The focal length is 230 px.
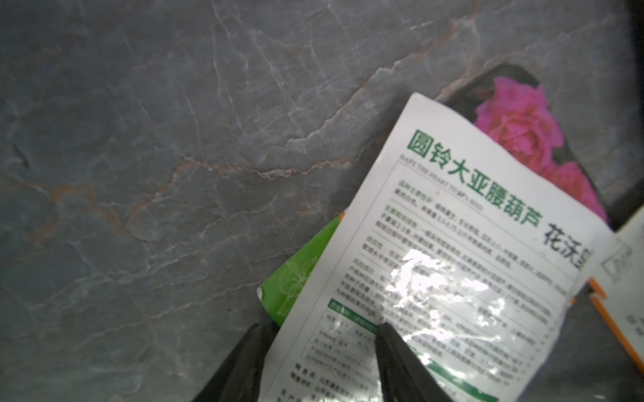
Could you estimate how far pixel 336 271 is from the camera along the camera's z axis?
8.4 centimetres

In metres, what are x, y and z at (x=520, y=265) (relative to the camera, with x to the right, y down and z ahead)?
(0.081, 0.023, 0.090)

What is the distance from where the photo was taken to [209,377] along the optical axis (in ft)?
0.302

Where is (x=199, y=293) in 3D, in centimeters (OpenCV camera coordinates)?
(-4.8, 3.4, 9.1)

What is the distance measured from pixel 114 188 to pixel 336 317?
100 mm

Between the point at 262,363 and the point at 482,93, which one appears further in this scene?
the point at 482,93

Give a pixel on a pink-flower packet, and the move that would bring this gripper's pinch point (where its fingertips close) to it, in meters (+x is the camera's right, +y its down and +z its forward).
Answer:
[523, 122], offset (0.087, -0.083, 0.000)

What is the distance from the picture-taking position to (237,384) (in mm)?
61

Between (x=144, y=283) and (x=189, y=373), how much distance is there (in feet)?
0.127

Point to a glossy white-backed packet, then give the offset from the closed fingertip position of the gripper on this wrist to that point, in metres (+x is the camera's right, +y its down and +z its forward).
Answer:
(452,278), offset (0.050, -0.024, -0.011)

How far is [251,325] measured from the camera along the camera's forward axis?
3.66 inches

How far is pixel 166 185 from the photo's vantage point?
92mm

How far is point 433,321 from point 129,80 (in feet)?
0.488

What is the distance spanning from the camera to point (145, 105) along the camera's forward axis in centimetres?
9.1

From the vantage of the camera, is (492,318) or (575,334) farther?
(575,334)

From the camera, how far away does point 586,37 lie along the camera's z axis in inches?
4.15

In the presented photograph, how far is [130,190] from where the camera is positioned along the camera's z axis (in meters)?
0.091

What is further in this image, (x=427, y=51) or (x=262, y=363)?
(x=427, y=51)
